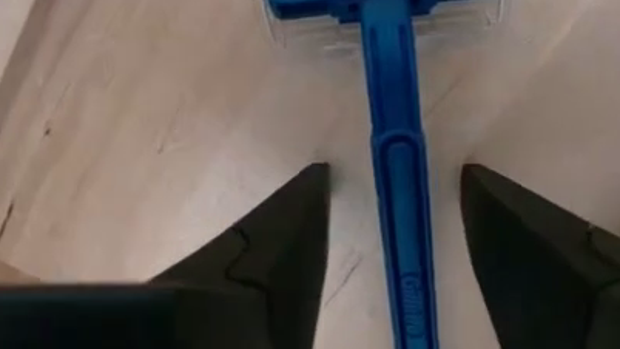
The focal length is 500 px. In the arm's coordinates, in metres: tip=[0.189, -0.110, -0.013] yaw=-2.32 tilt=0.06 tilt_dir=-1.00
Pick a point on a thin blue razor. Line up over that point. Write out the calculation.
Thin blue razor: pixel (394, 130)
Where the gripper would land: (398, 190)
Error right in the image ≈ -0.003 m
Error up in the image ≈ 0.021 m
Image right, in the arm's axes = (cos(yaw), sin(yaw)) = (cos(-2.32), sin(-2.32)) = (-0.681, -0.732)
Image up, in the arm's axes = (-sin(yaw), cos(yaw)) = (0.732, -0.681)
Move = error right * image right + error up * image up = -0.003 * (-0.681, -0.732) + 0.021 * (0.732, -0.681) = (0.017, -0.012) m
New position = tip + move = (0.189, -0.110) + (0.017, -0.012) = (0.206, -0.122) m
Length of the move = sqrt(0.017^2 + (-0.012)^2) = 0.021 m
Lined up to begin with (within 0.02 m)? 0.021 >= 0.02, so no
